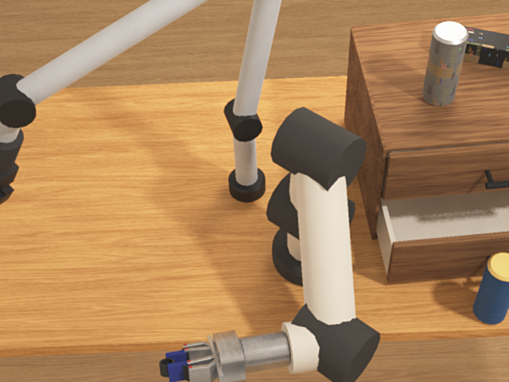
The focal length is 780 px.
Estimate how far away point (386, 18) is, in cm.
330.6
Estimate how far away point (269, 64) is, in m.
3.138
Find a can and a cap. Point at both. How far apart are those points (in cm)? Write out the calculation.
Can: at (444, 63), depth ≈ 119.4 cm
Cap: at (165, 366), depth ≈ 111.9 cm
Offset across the image ≈ 61.4 cm
Depth offset = 119.4 - 111.9 = 7.5 cm
Total distance = √(offset across the image² + depth offset²) = √(61.4² + 7.5²) = 61.9 cm
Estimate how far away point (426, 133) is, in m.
1.228
